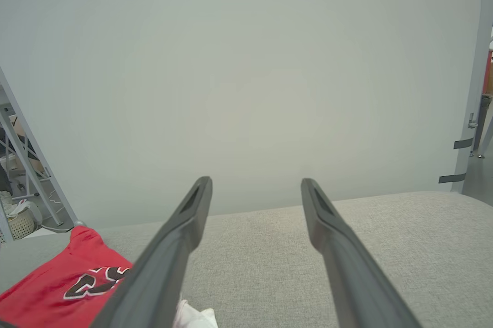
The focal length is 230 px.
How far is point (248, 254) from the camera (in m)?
0.306
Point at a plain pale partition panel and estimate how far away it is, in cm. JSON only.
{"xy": [249, 90], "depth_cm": 50.7}
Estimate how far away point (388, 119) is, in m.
0.507
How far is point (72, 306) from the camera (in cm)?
25.5
